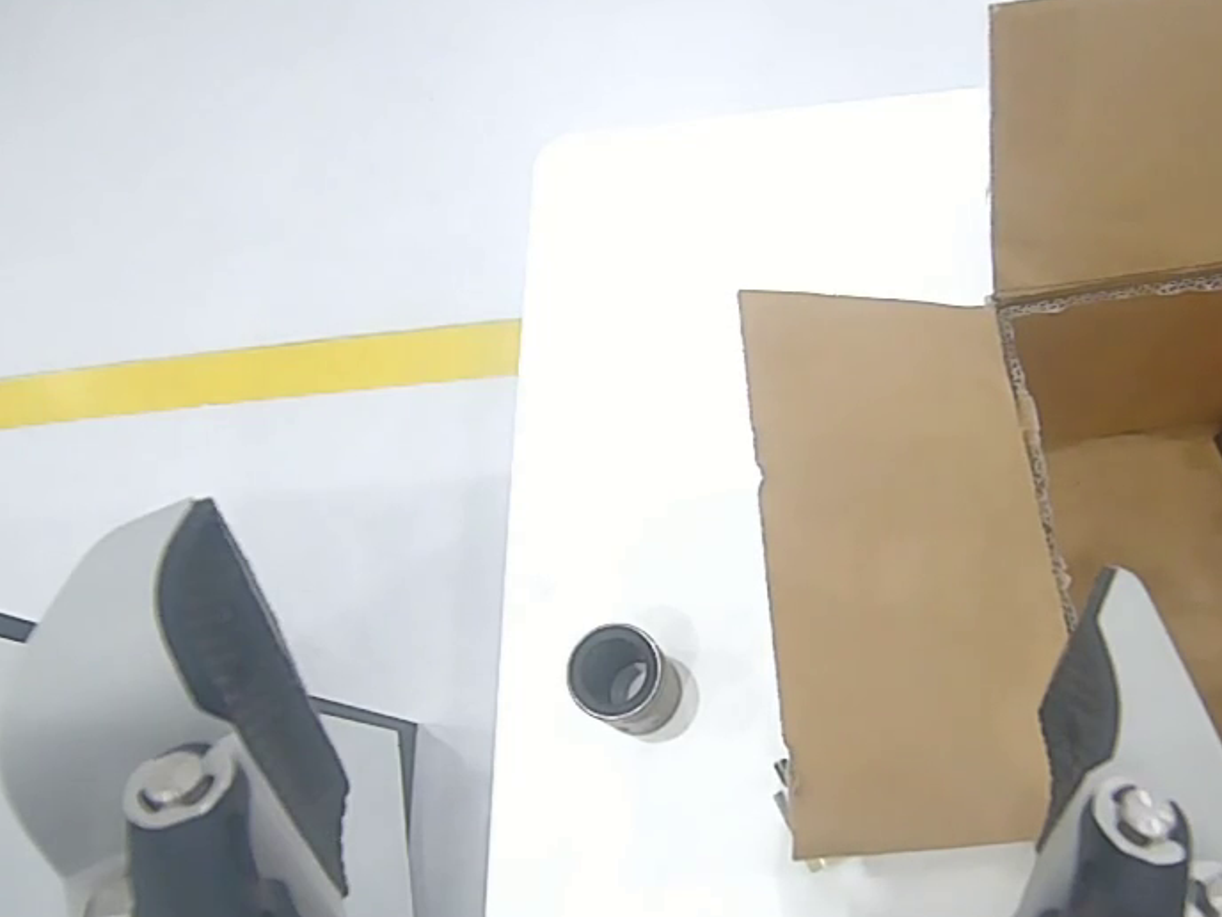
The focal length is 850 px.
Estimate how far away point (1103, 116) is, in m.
0.341
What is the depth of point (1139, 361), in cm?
43.6
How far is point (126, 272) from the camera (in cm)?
145.9
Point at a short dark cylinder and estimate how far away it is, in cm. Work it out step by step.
Location: (624, 679)
Opposite edges: (593, 716), (658, 647)
Size in the image = √((658 − 593)² + (716 − 647)²) = 95 px
True size ≈ 4.8 cm
Distance from the camera = focal length × true size / size in the image = 850 × 4.8 / 95 = 42.9 cm
